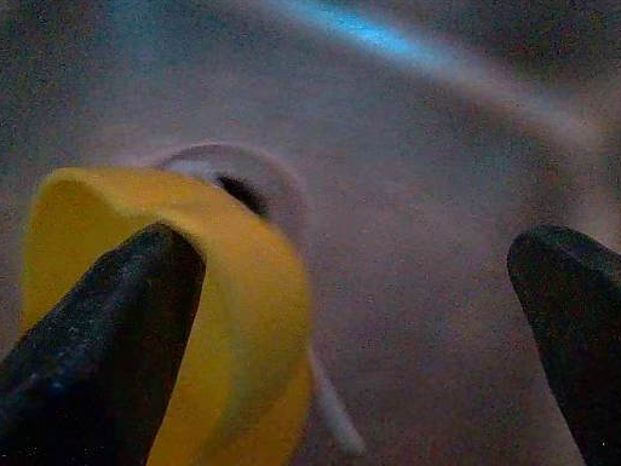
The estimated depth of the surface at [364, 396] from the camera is 8.4 inches.
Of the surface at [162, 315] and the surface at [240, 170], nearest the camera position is the surface at [162, 315].
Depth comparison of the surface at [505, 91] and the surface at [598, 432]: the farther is the surface at [505, 91].
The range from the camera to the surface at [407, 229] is 9.7 inches.
